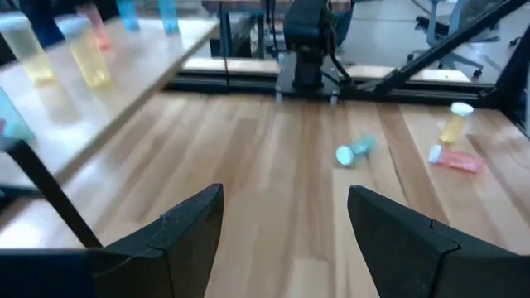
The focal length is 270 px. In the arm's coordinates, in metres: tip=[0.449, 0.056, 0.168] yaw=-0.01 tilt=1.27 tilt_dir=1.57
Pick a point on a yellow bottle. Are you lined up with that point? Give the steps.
Yellow bottle: at (15, 25)
Spot straight below the gripper: below the picture
Error right in the picture ≈ -0.239 m
Error up in the picture ≈ 0.186 m
Picture right, in the arm's axes = (cos(yaw), sin(yaw)) = (cos(-0.01), sin(-0.01)) = (1.000, -0.010)
Picture up, in the arm's axes = (-sin(yaw), cos(yaw)) = (0.010, 1.000)
Move = error right × picture right + error up × picture up = -0.239 × (1.000, -0.010) + 0.186 × (0.010, 1.000) = (-0.237, 0.188) m
Goal = tip + move = (0.449, 0.056) + (-0.237, 0.188) = (0.212, 0.244) m
Length of the move = √((-0.237)² + 0.188²) = 0.303 m
Lined up (within 0.02 m)? 0.303 ≥ 0.02, so no
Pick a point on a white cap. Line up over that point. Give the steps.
White cap: at (460, 108)
Spot straight below the gripper: below the picture
Error right in the picture ≈ 0.265 m
Error up in the picture ≈ 0.268 m
Picture right, in the arm's axes = (cos(yaw), sin(yaw)) = (cos(-0.01), sin(-0.01)) = (1.000, -0.010)
Picture up, in the arm's axes = (-sin(yaw), cos(yaw)) = (0.010, 1.000)
Move = error right × picture right + error up × picture up = 0.265 × (1.000, -0.010) + 0.268 × (0.010, 1.000) = (0.268, 0.265) m
Goal = tip + move = (0.449, 0.056) + (0.268, 0.265) = (0.717, 0.321) m
Length of the move = √(0.268² + 0.265²) = 0.377 m
Lined up before the move (within 0.02 m)? 0.377 ≥ 0.02, so no
